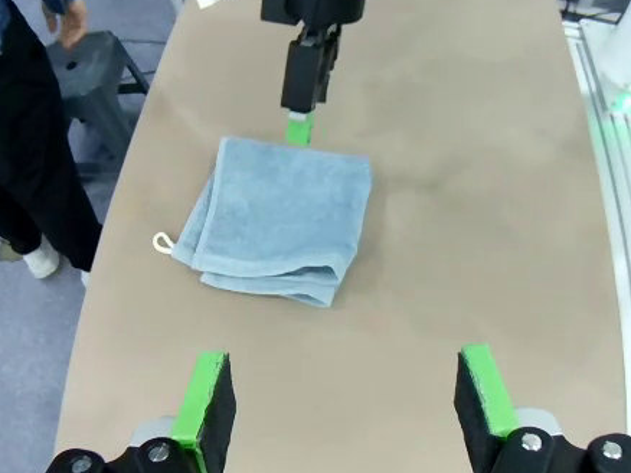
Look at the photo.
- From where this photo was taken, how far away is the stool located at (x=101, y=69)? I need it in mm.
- 1349 millimetres
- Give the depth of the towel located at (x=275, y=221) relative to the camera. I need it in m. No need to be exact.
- 0.58 metres
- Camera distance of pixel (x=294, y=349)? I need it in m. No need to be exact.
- 0.52 metres
